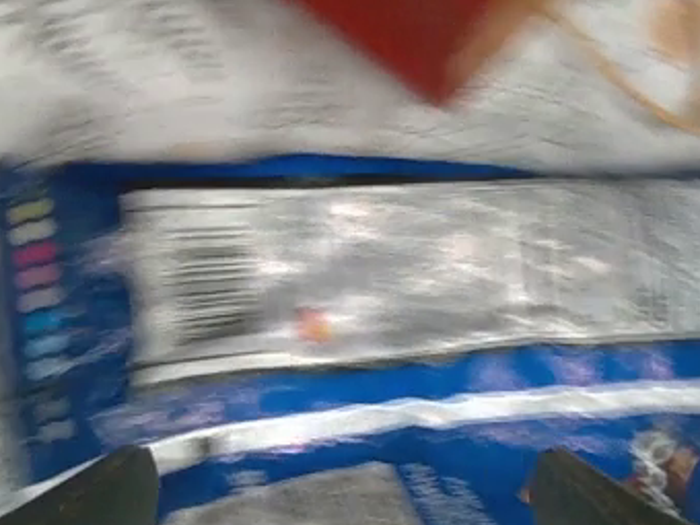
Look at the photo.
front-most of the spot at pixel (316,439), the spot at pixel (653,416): spot at pixel (316,439)
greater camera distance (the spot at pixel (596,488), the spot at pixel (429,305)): spot at pixel (429,305)
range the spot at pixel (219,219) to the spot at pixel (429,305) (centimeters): 7.8
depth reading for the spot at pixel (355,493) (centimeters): 26.0
